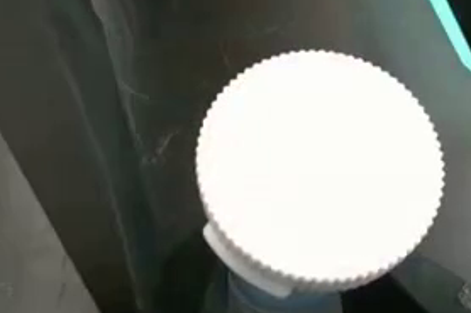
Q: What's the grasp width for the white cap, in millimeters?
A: For the white cap, the width is 25 mm.
